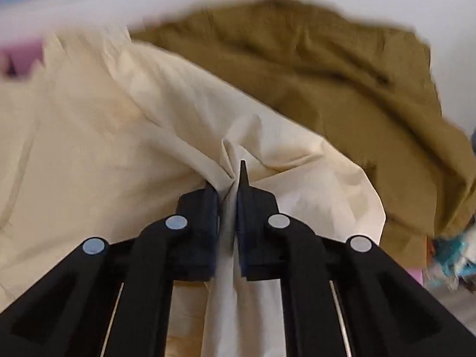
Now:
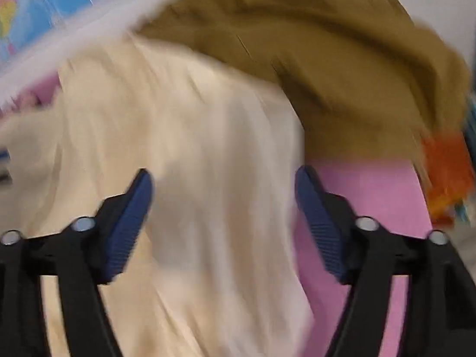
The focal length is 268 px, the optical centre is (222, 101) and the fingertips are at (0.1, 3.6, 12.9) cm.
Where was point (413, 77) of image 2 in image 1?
[443, 183]
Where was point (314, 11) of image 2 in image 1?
[371, 83]
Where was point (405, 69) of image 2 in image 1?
[440, 174]
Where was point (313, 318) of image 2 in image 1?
out of view
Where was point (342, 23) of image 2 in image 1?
[395, 106]
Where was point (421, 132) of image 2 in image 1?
[429, 237]
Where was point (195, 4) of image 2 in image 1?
[245, 27]
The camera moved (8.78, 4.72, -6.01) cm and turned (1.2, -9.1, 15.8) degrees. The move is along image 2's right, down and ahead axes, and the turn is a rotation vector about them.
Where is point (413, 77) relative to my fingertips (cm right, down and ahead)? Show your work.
Match in image 1: (443, 183)
Lens distortion: too large to triangulate
Estimated depth: about 21.5 cm
Right of the camera: about 18.9 cm
Down from the camera: about -2.4 cm
From the fingertips = (right, down, depth) - fingertips = (18.9, -2.4, 21.5) - (0.1, 3.6, 12.9) = (18.8, -6.0, 8.6) cm
Would closing now pinch that exact spot? no
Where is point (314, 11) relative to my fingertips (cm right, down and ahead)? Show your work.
Match in image 1: (371, 83)
Lens distortion: too large to triangulate
Estimated depth: about 26.4 cm
Right of the camera: about 9.9 cm
Down from the camera: about -9.6 cm
From the fingertips = (right, down, depth) - fingertips = (9.9, -9.6, 26.4) - (0.1, 3.6, 12.9) = (9.8, -13.2, 13.5) cm
Would closing now pinch that exact spot? no
